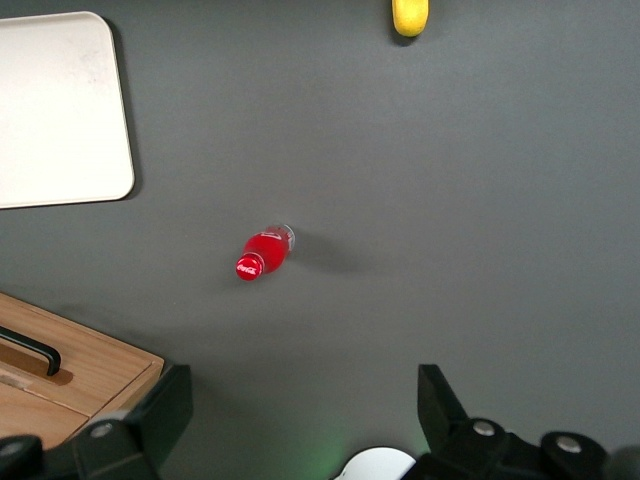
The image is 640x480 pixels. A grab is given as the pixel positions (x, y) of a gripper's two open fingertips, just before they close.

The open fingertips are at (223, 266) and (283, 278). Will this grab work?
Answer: Yes

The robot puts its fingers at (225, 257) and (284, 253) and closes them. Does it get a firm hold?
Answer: Yes

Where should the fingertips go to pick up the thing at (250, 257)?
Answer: [[236, 239], [283, 272]]

